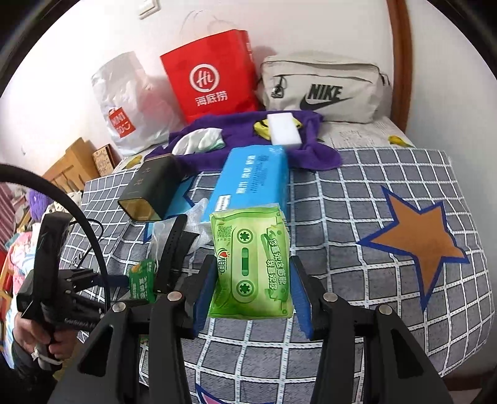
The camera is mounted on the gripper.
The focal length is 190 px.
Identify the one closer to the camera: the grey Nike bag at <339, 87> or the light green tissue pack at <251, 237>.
the light green tissue pack
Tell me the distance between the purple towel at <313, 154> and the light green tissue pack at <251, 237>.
~23.1 cm
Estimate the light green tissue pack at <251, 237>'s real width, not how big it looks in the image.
~4.2 cm
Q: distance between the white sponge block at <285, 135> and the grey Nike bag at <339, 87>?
~22.7 cm
